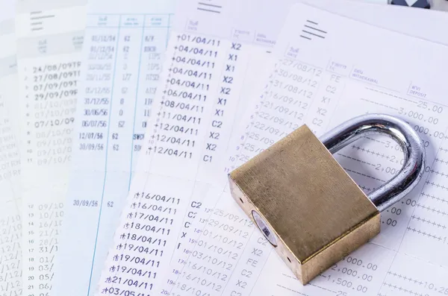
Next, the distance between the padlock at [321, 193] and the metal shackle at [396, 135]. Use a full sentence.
The direct distance between the padlock at [321, 193] and the metal shackle at [396, 135] works out to 1.6 in.
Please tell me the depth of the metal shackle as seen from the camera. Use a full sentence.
The camera sees the metal shackle at a depth of 16.0 in.
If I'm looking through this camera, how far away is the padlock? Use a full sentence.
The padlock lies at roughly 15.5 in from the camera.
